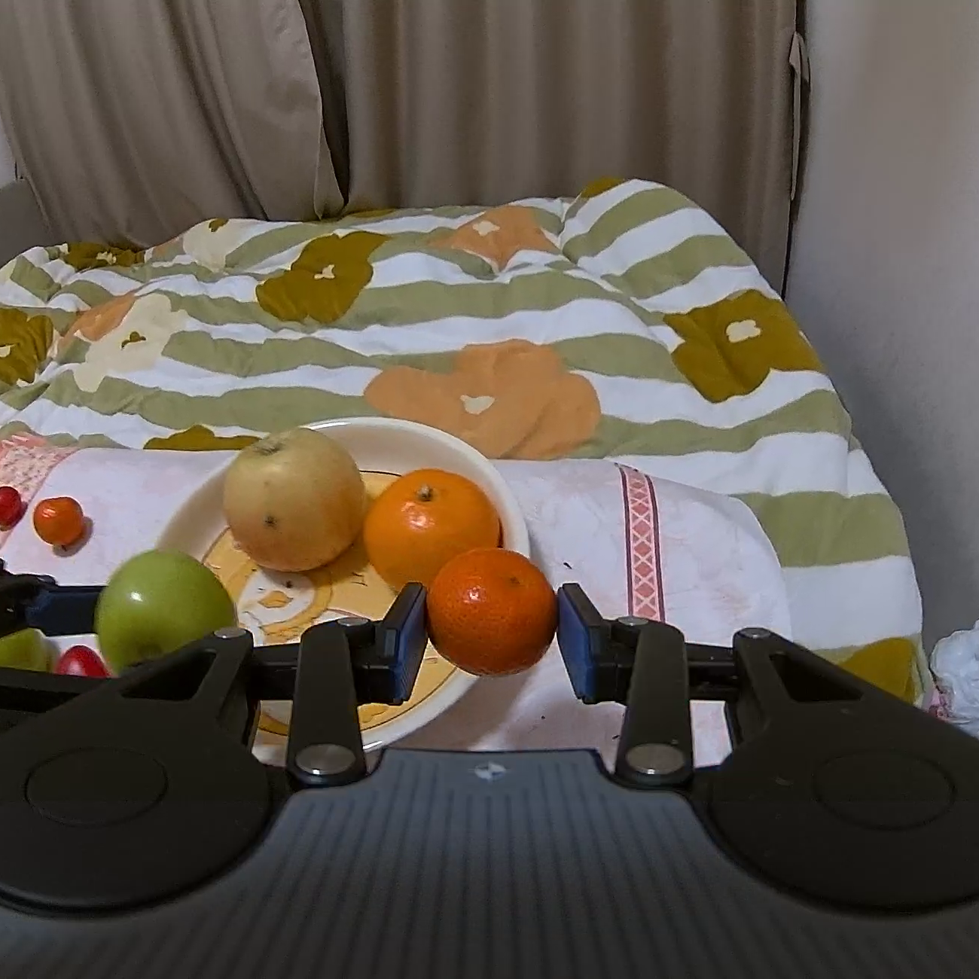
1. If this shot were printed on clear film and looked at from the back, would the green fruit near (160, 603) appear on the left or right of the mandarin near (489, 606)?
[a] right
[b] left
[a]
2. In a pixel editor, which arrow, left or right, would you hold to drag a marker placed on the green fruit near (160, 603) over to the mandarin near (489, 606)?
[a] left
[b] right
[b]
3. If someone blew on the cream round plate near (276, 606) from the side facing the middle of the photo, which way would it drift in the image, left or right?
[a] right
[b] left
[b]
